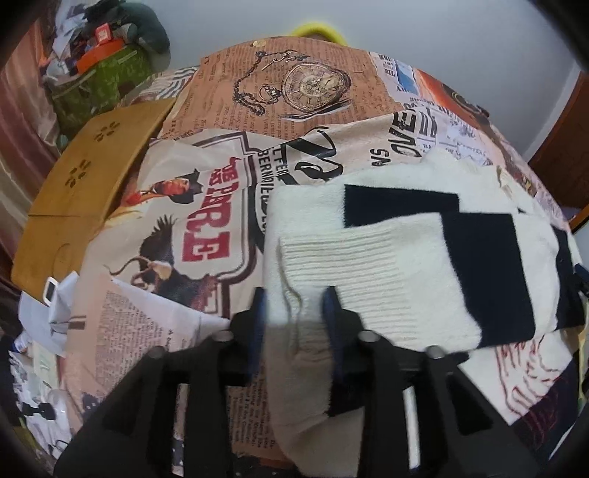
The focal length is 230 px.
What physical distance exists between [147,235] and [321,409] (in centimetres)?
18.1

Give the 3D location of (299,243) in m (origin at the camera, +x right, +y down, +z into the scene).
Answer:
(0.002, 0.003, 0.132)

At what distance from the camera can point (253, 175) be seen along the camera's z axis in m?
0.239

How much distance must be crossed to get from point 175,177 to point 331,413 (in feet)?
0.867

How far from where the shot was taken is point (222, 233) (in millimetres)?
173

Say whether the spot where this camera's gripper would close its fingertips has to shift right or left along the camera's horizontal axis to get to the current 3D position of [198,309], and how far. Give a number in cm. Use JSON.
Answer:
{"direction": "left", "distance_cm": 6.6}

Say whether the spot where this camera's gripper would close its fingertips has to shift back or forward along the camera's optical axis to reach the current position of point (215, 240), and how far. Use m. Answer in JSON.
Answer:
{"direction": "forward", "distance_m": 0.039}

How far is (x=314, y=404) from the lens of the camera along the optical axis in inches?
3.56

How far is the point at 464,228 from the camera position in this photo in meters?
0.136

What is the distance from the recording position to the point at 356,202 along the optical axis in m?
0.149

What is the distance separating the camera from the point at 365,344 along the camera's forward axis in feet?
0.243

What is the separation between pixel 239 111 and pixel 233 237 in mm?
244

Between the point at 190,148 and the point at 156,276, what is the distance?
188 mm

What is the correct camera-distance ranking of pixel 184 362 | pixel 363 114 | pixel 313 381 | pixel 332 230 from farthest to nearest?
pixel 363 114
pixel 332 230
pixel 313 381
pixel 184 362

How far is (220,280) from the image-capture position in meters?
0.154

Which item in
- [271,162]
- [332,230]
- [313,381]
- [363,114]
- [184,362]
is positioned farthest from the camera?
[363,114]

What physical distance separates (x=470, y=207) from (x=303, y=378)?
0.182 m

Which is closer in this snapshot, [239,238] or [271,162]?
[239,238]

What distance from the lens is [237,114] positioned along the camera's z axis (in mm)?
305

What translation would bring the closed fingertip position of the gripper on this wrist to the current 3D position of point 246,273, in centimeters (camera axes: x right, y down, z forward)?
(-3.4, -0.9, 2.8)

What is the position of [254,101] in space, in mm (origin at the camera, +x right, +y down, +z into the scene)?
(-70, -232, 333)

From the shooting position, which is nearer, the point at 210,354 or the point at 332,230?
the point at 210,354

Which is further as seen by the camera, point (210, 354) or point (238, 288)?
point (238, 288)

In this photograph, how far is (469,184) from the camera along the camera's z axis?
174 millimetres

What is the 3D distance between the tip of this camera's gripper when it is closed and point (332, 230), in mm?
46

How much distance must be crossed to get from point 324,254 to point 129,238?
0.168m

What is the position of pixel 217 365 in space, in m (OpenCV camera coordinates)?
(-0.026, 0.043, 0.064)
